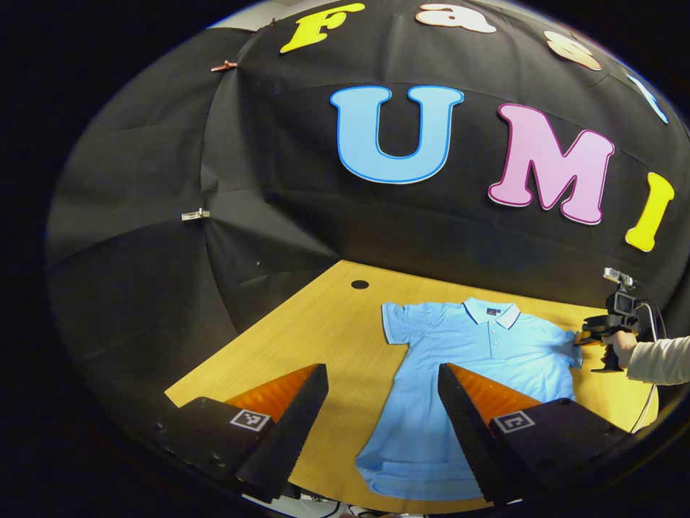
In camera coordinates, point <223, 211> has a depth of 69.0 cm.
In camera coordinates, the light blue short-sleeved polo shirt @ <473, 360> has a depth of 38.2 cm.
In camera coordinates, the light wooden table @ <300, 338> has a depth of 47.7 cm.
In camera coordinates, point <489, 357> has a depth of 37.8 cm.
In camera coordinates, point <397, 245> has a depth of 69.1 cm.
